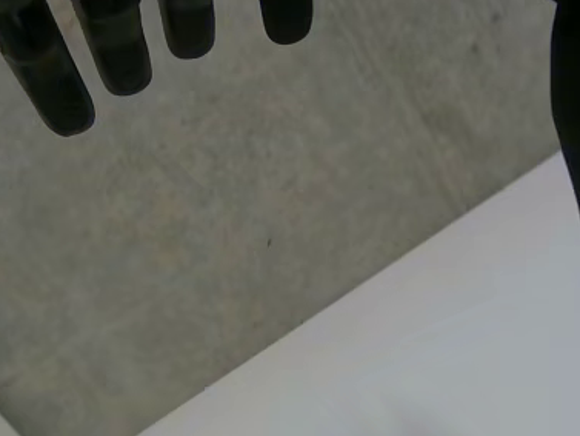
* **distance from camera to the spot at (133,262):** 67.1 centimeters
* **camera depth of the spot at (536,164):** 70.3 centimeters
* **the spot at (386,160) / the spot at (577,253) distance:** 27.1 centimeters
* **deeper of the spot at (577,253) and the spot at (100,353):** the spot at (100,353)
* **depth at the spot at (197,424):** 61.4 centimeters
